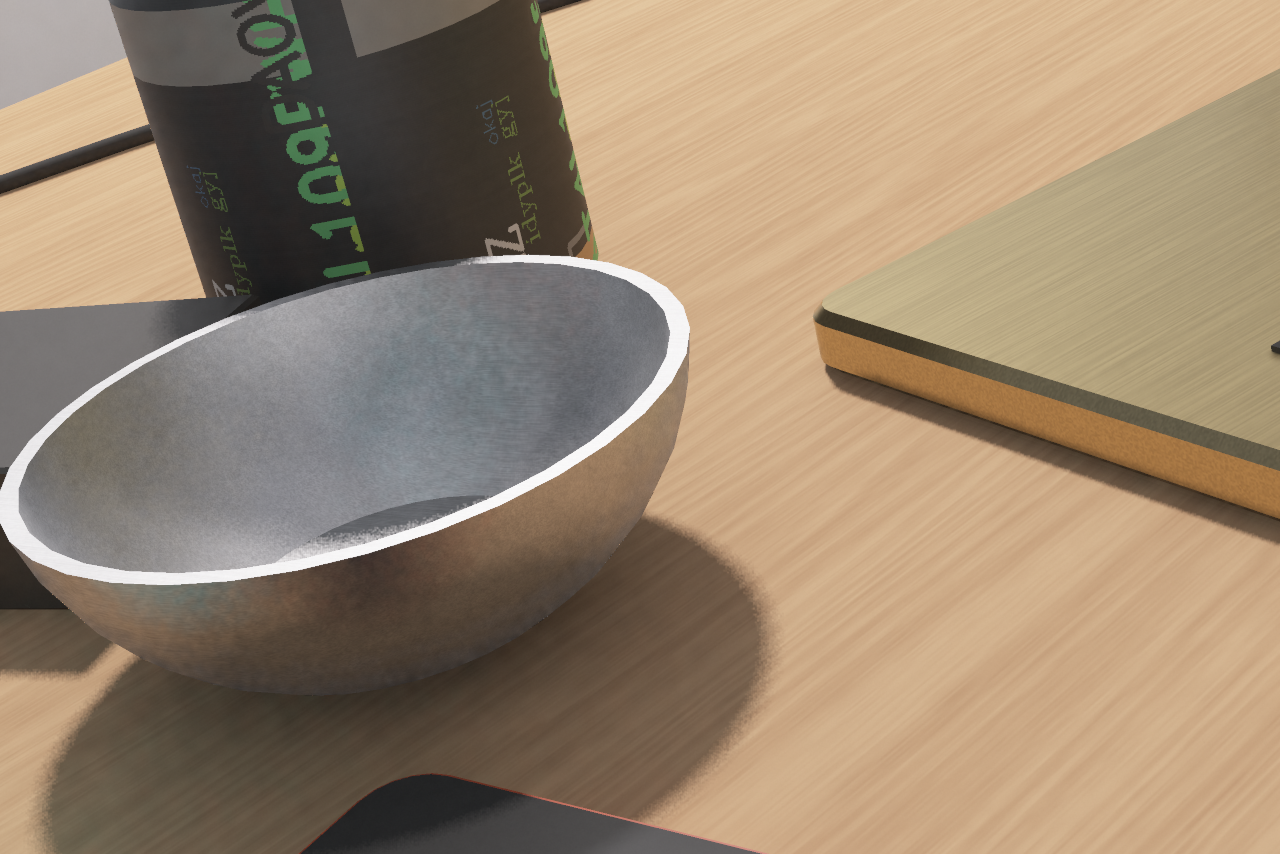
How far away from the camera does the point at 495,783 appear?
295 millimetres

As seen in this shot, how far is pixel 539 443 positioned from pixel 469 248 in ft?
0.207

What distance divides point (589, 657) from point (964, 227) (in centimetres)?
13.1

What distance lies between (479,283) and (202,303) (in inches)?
2.68

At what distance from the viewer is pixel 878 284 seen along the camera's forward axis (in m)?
0.390

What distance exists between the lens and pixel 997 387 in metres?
0.349

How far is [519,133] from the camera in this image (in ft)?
1.368

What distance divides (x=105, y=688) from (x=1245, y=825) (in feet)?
0.587

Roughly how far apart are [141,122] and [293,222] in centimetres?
27.1

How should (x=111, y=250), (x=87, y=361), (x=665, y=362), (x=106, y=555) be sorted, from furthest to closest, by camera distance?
(x=111, y=250)
(x=87, y=361)
(x=106, y=555)
(x=665, y=362)

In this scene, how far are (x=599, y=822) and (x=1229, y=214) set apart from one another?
0.181 metres

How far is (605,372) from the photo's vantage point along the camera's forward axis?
0.357 m

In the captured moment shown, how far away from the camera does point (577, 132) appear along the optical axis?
1.813ft

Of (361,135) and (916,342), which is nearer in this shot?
(916,342)

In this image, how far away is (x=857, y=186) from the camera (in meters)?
0.473

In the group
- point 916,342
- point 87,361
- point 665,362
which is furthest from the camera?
point 87,361

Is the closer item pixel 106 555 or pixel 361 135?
pixel 106 555

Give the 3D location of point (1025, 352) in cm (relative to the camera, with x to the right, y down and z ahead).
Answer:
(6.2, -1.2, 35.1)

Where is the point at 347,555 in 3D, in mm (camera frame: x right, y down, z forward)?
(-38, 17, 283)

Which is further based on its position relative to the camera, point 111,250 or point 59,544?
point 111,250

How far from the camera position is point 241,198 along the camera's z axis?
0.409m

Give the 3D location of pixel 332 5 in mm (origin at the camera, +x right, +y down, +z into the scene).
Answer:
(-55, -75, 389)

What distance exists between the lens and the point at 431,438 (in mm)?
374
